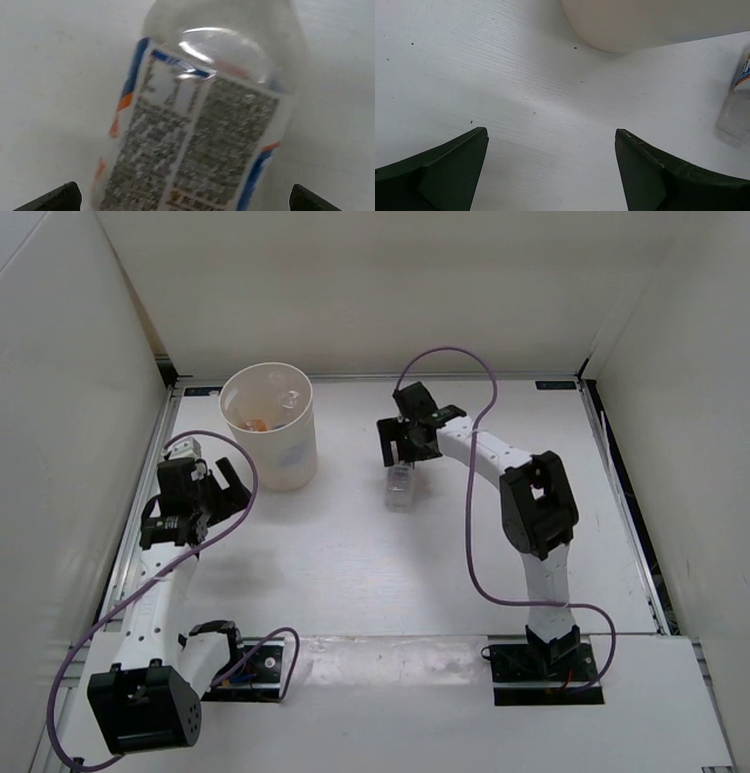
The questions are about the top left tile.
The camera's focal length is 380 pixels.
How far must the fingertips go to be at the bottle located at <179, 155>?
1.8 centimetres
